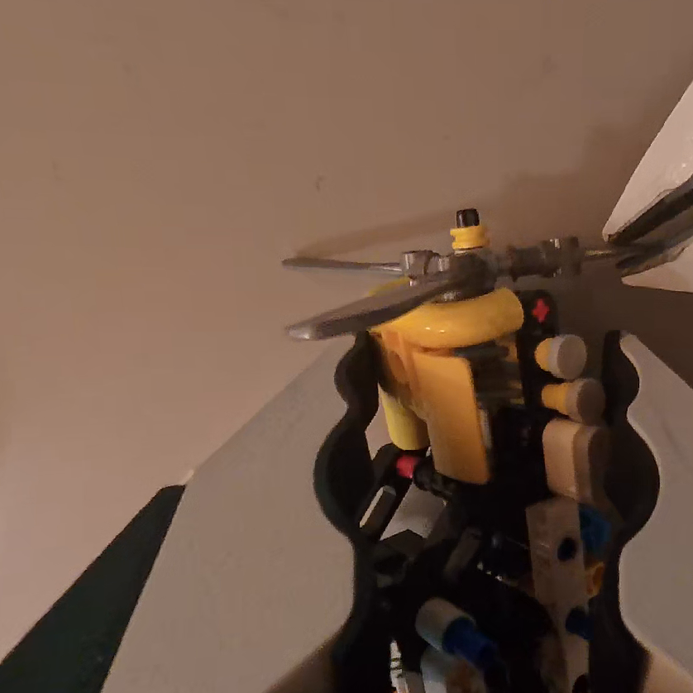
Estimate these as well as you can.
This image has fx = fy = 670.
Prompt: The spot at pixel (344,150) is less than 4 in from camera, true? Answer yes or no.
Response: No.

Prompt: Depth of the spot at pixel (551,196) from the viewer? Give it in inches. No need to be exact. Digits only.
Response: 7

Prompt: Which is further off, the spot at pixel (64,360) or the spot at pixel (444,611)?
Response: spot at pixel (64,360)

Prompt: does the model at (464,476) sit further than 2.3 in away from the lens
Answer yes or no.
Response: Yes.

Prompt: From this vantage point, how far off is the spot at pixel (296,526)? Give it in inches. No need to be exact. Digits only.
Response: 3

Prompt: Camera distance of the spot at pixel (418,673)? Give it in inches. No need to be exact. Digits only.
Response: 4

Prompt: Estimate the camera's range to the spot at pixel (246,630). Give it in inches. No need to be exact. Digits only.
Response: 3

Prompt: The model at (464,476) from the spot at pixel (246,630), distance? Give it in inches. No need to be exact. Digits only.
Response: 2

